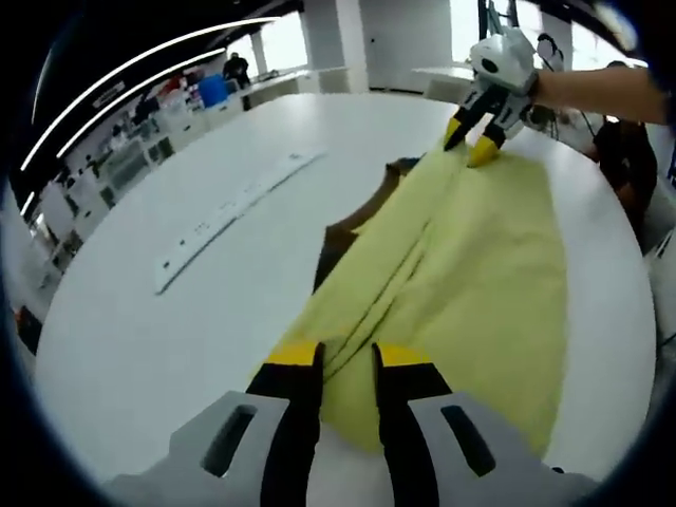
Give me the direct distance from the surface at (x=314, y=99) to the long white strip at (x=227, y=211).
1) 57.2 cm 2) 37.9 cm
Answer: 1
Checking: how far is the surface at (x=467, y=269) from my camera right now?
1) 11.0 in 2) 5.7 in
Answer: 2
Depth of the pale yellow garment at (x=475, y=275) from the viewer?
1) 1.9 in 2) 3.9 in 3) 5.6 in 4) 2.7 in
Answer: 3
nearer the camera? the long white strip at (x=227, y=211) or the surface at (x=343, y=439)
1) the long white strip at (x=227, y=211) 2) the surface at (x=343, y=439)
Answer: 2
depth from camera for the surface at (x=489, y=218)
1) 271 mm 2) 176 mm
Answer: 2
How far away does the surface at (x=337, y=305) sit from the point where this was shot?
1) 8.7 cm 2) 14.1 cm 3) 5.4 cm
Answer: 2
